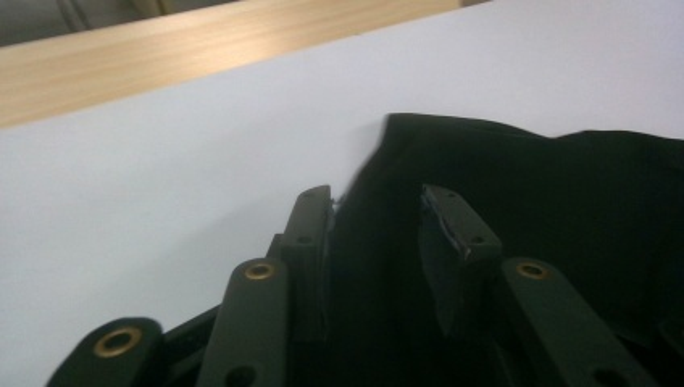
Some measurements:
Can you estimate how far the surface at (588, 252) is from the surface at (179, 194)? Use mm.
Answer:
163 millimetres.
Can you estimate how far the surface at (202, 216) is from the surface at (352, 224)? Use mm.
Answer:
60 millimetres.
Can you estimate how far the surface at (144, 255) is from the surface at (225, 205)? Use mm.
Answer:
34 millimetres.
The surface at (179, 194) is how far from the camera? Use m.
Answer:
0.143 metres.
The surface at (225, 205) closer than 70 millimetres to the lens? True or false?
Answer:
False.
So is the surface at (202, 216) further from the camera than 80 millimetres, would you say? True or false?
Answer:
True.
